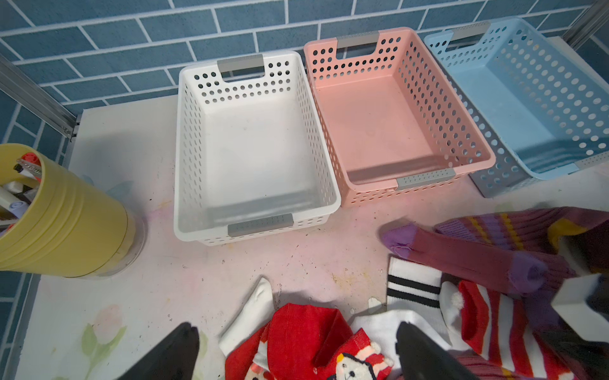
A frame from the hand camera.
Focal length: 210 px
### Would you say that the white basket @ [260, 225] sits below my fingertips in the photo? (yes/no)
No.

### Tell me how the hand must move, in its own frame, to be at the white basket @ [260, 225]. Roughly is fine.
Left 4 cm, down 5 cm, forward 16 cm.

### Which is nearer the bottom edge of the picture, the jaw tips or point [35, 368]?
Point [35, 368].

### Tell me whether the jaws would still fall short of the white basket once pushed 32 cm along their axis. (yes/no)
No.

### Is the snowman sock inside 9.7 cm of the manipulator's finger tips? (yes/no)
No.

